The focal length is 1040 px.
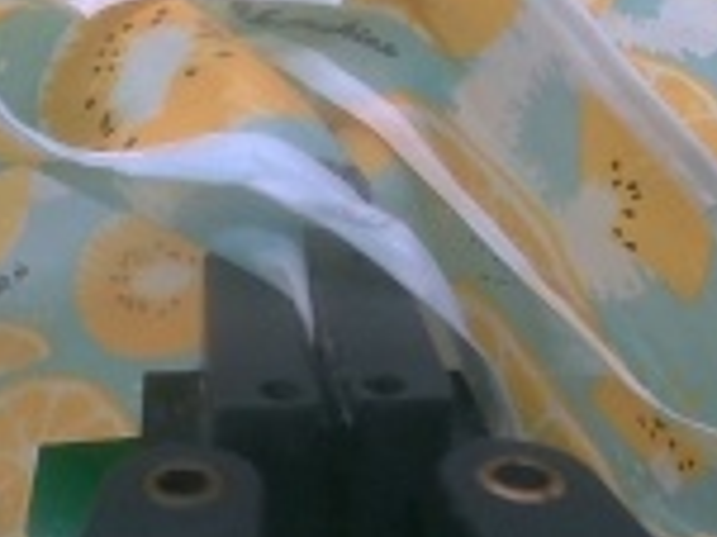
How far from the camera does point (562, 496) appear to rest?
72 millimetres

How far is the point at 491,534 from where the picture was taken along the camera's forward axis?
0.219 ft

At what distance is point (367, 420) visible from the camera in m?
0.081

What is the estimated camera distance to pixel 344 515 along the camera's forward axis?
8.2 centimetres

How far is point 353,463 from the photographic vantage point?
0.266ft
